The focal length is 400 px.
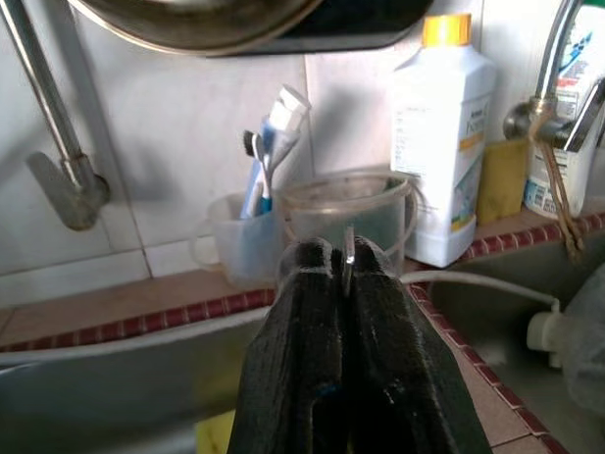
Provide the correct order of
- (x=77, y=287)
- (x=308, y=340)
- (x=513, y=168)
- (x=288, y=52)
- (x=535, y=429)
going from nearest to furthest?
(x=308, y=340) < (x=535, y=429) < (x=288, y=52) < (x=77, y=287) < (x=513, y=168)

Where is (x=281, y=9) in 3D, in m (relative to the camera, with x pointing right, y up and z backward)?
(-0.016, 0.172, -0.307)

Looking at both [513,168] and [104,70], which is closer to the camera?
[104,70]

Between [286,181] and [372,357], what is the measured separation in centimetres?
37.4

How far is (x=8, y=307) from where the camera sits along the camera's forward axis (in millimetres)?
402

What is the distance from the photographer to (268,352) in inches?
2.51

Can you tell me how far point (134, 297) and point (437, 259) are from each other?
0.312 meters

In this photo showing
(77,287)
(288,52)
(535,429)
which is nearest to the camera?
(535,429)

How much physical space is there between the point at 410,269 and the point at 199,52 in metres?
0.282

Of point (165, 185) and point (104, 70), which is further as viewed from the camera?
point (165, 185)

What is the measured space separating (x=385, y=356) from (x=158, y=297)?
0.378 m

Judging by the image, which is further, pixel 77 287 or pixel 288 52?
pixel 77 287

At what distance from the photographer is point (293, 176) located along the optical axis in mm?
428

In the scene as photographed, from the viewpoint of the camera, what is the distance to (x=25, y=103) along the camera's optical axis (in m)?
0.331

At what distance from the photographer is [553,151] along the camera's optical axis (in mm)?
442

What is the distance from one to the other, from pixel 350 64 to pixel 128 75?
0.212 m

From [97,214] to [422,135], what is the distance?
29.5cm

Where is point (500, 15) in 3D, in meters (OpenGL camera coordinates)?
(0.213, 0.227, -0.417)

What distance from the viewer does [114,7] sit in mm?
285

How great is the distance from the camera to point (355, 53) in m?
0.394

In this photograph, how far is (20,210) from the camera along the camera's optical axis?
36.8 centimetres

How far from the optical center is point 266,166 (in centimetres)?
33.1

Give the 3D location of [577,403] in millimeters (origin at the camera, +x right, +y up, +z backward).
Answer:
(271, -174, -384)
